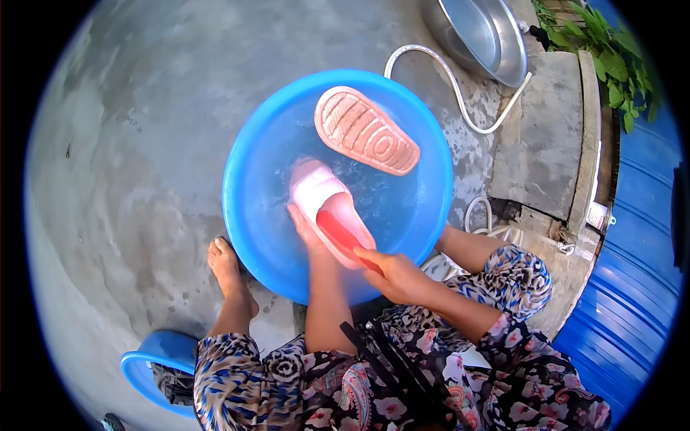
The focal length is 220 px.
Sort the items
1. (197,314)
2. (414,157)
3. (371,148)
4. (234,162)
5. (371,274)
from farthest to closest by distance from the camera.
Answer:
(197,314) > (414,157) > (371,148) > (371,274) > (234,162)

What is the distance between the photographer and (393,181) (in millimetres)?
475

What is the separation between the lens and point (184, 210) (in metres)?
0.428

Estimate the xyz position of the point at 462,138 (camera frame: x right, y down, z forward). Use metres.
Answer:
(0.382, -0.283, 0.672)

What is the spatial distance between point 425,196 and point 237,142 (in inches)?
16.33

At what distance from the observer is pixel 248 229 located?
1.133 feet

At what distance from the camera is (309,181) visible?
0.401 meters

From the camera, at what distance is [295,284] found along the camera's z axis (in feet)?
1.363

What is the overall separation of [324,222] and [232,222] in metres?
0.169

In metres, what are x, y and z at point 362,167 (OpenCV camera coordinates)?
(0.018, -0.102, 0.436)

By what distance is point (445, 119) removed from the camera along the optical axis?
0.627 metres

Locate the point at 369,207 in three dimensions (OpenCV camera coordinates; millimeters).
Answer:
(33, -24, 471)

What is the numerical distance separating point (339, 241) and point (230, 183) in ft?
0.687

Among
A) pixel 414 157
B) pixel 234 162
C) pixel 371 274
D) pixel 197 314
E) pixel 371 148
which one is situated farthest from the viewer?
pixel 197 314

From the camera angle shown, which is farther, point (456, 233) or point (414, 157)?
point (456, 233)

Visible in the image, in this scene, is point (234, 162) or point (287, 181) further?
point (287, 181)

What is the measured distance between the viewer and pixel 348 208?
433 millimetres

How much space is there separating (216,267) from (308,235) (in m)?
0.271

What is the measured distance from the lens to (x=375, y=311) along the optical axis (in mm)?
531

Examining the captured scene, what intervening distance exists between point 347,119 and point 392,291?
0.916 ft

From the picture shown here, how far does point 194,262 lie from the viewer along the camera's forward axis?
0.475m

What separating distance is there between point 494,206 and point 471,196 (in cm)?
14.9
